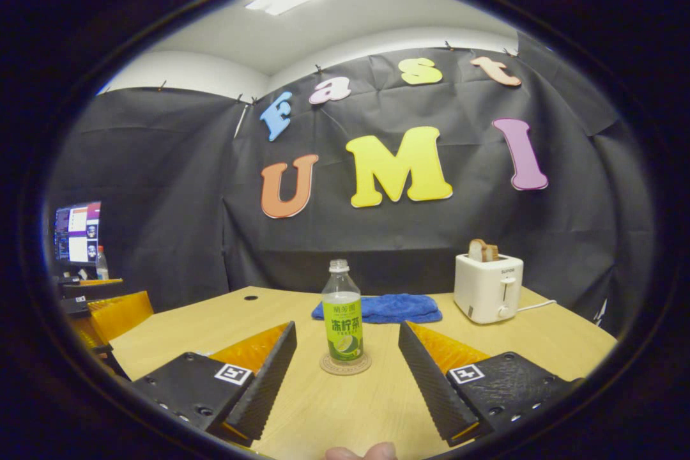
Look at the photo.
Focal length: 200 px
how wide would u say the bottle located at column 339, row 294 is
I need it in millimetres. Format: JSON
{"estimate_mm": 61}
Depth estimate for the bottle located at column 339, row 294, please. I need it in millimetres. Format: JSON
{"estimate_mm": 310}
